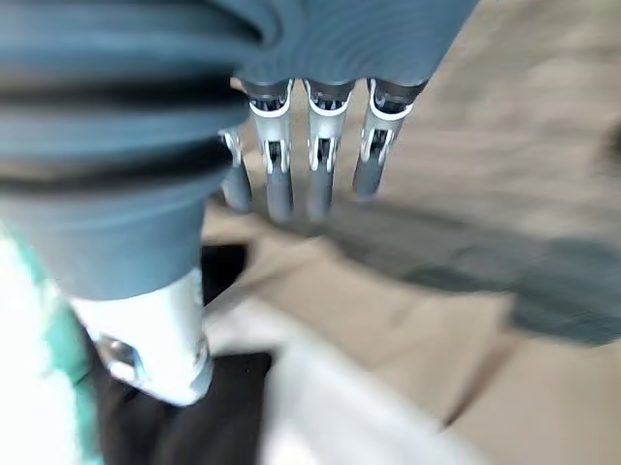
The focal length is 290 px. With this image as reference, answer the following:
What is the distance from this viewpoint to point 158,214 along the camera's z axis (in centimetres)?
6.3

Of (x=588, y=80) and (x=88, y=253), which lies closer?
(x=88, y=253)

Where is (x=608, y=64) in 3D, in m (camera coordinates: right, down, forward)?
(0.444, -0.260, 0.408)

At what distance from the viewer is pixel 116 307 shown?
0.251ft

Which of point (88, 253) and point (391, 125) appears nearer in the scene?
point (88, 253)

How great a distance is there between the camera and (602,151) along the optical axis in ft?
1.387

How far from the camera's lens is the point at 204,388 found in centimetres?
11.5

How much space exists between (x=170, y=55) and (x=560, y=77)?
62.9 cm

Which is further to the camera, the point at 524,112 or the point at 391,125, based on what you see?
the point at 524,112

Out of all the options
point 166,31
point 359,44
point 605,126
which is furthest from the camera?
point 605,126

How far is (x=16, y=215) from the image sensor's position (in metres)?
0.052

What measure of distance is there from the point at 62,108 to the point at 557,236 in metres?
0.619

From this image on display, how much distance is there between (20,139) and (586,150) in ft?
2.053

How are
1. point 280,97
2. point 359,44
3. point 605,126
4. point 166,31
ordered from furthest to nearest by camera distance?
point 605,126
point 280,97
point 359,44
point 166,31

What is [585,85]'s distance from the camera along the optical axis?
1.411 feet

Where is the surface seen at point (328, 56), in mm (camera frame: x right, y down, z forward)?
(6, -44, 69)

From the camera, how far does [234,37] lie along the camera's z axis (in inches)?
2.02

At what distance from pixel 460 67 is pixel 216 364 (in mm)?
639

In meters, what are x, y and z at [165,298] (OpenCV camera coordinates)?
(-0.037, 0.015, 0.080)

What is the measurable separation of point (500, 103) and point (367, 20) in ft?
1.940

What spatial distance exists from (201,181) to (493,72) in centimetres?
64.0

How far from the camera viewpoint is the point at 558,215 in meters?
0.467

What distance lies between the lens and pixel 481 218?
547 mm
